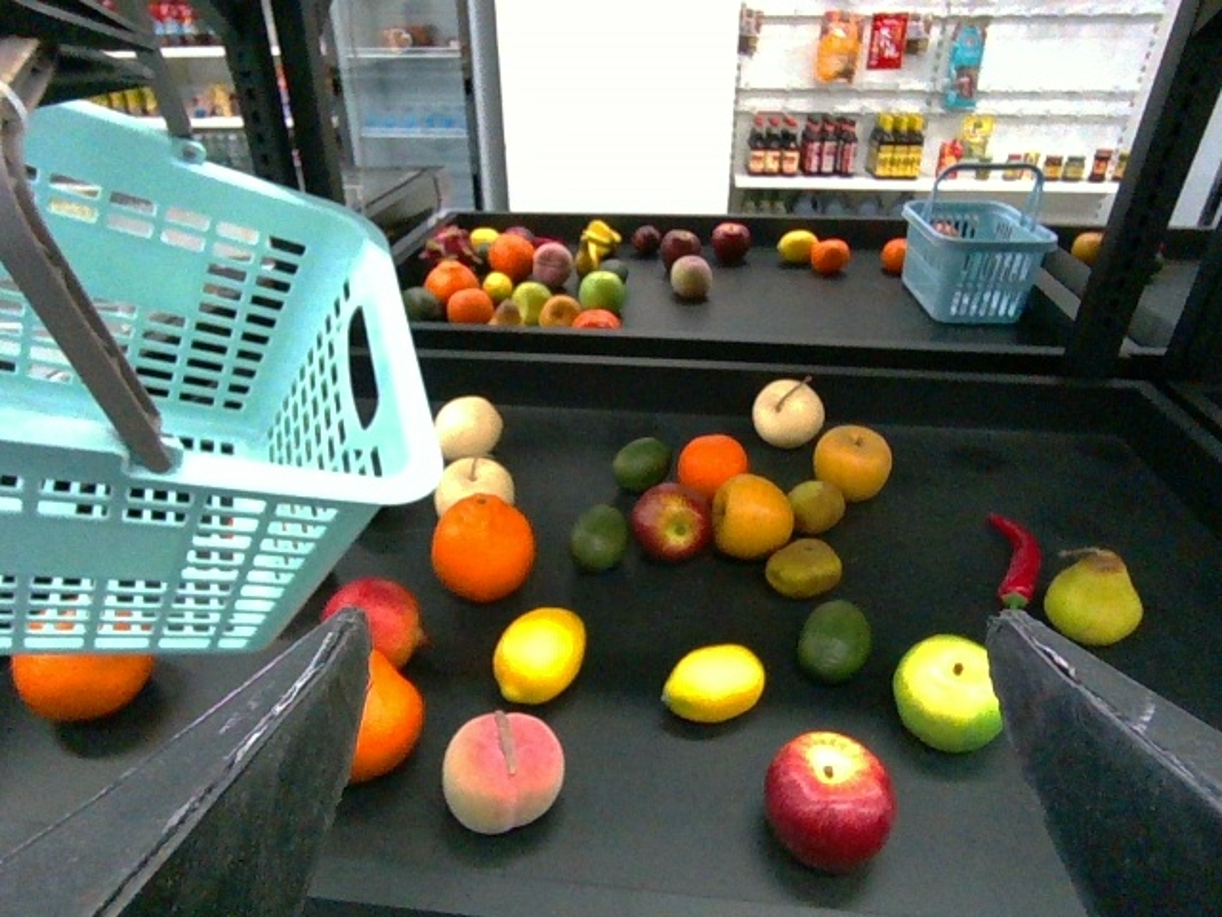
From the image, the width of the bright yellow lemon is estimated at 0.08 m.
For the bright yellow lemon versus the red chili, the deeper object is the red chili.
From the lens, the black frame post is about 0.98 m away.
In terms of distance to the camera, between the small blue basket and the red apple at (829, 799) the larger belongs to the small blue basket.
